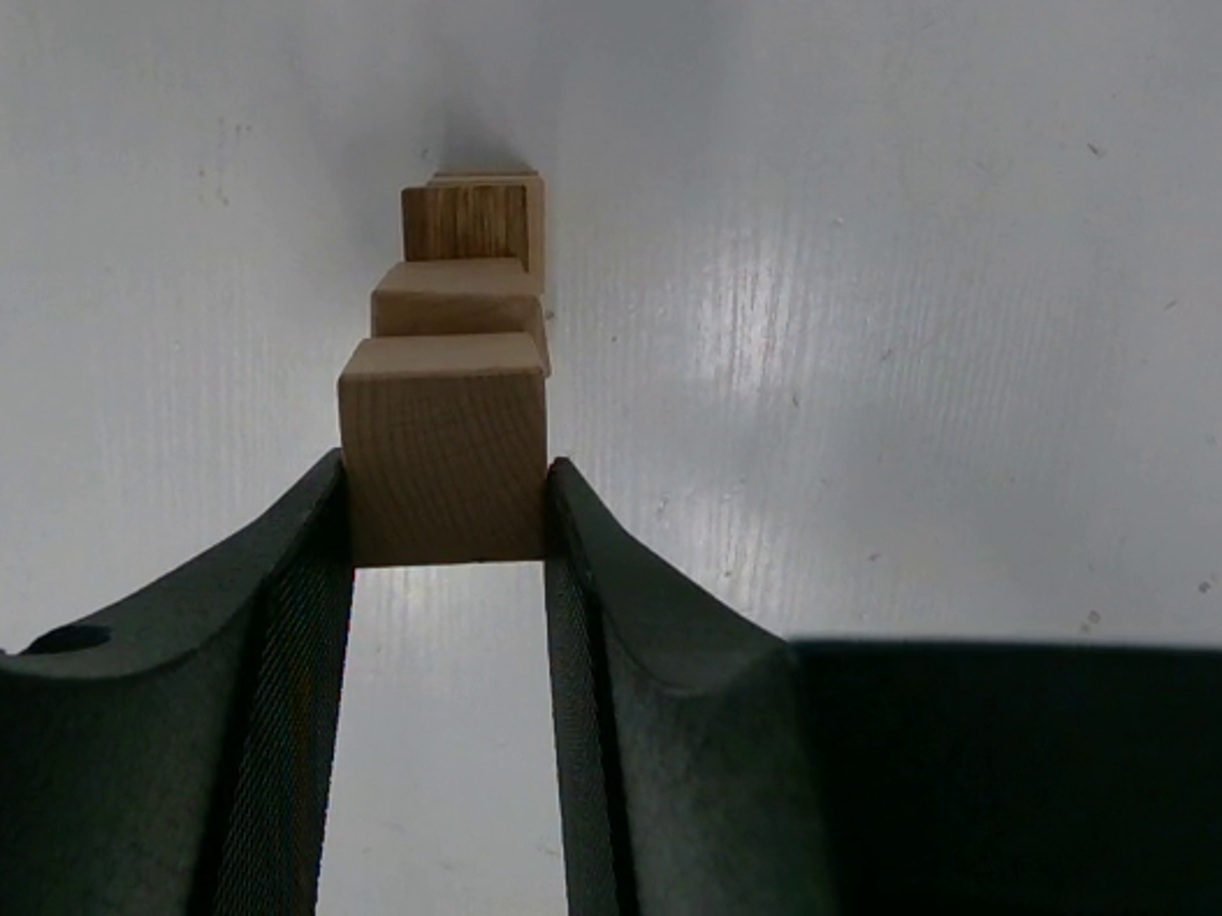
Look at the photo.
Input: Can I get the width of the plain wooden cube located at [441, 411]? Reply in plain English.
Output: The plain wooden cube located at [441, 411]: about 3.0 cm.
